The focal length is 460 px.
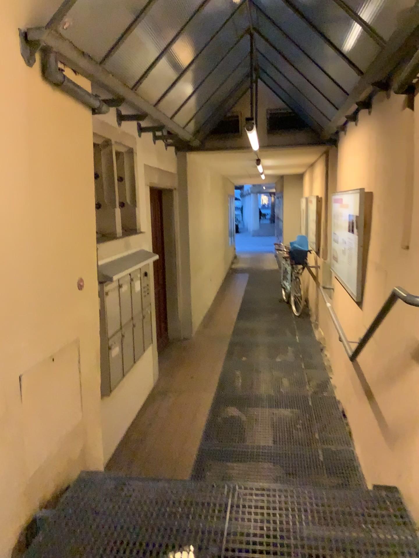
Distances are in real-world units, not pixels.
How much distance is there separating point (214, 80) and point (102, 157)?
139 centimetres

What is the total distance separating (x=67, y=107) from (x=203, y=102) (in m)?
2.57

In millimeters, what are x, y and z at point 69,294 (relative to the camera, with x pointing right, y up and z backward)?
(-751, -116, -2504)

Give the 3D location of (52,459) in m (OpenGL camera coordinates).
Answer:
(-0.79, -0.95, -2.34)

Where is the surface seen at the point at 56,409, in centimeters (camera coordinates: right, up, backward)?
(-78, -71, -238)

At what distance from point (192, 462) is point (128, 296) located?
138 cm

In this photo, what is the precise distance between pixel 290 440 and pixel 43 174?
280 cm

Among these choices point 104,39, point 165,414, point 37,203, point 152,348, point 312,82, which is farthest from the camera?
point 152,348

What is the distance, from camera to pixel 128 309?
3811 mm

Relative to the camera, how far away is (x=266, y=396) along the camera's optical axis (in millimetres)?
4551

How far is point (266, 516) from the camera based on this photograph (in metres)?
2.11

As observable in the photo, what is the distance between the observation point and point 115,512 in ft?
6.98

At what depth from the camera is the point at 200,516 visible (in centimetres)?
214

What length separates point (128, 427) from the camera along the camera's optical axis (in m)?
3.96

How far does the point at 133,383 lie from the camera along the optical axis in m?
4.12

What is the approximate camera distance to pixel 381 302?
284 cm

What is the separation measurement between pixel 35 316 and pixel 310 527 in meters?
1.56

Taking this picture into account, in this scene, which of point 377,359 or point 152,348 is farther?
point 152,348

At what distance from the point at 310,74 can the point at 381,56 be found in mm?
1573

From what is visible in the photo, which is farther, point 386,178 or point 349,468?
point 349,468

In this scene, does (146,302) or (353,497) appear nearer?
(353,497)

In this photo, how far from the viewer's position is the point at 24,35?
2002mm

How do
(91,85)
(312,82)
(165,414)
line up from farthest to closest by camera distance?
(165,414), (312,82), (91,85)
